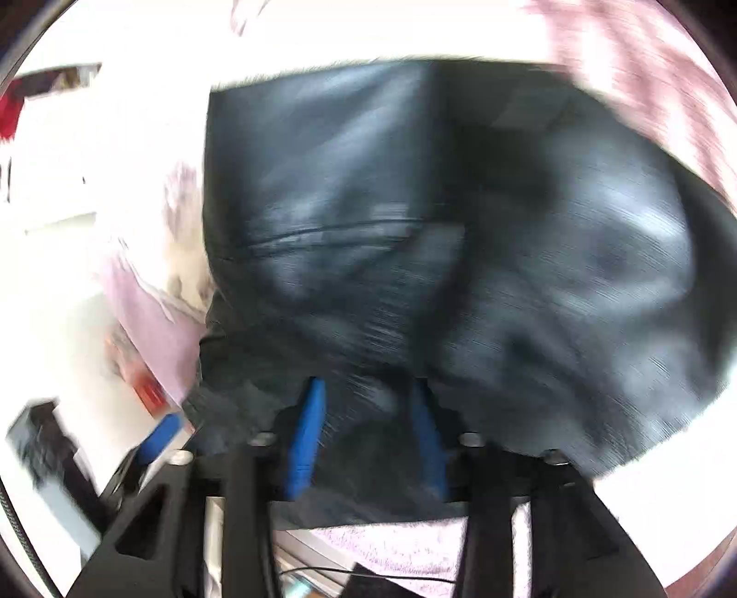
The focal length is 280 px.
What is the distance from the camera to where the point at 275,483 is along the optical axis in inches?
2.47

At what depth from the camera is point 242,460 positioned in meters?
0.062

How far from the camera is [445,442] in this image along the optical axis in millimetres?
77

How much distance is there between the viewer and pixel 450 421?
3.40 inches

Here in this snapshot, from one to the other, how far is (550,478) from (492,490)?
0.77 inches

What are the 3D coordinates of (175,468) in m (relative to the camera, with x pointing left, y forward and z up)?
(0.055, 0.058, -0.045)

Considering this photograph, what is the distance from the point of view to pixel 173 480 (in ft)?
0.175

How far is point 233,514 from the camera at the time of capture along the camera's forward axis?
0.044 m

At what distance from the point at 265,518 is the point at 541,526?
0.206 feet

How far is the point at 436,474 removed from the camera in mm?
68

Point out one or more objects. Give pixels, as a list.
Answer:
- black leather garment (414,229)

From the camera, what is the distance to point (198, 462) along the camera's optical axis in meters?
0.063

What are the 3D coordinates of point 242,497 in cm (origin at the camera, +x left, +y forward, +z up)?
(2.8, 5.0, -4.2)
